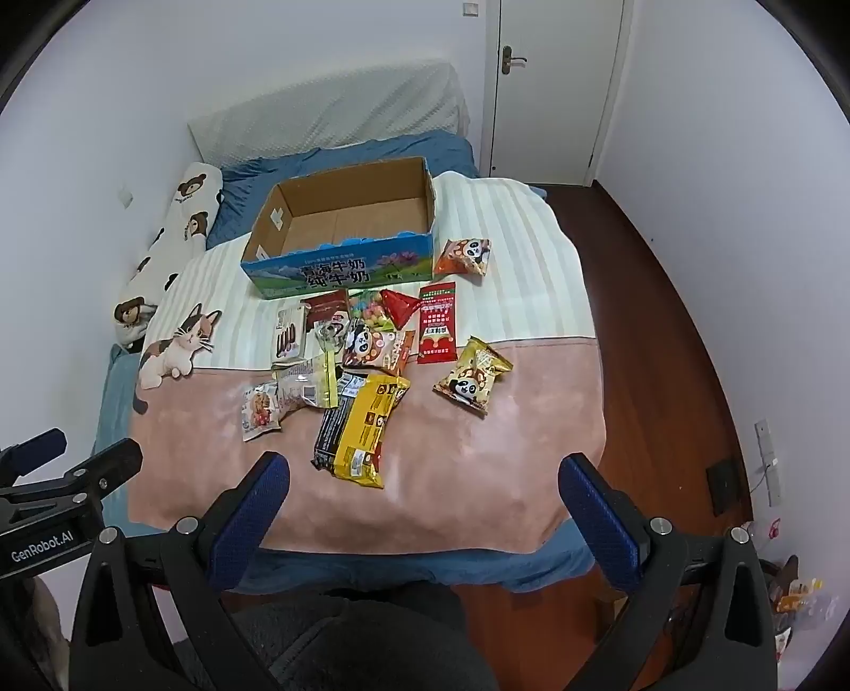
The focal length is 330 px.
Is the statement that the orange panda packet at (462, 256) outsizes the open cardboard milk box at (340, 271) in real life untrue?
yes
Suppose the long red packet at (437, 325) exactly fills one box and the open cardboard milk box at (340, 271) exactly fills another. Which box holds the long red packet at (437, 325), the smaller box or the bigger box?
the smaller box
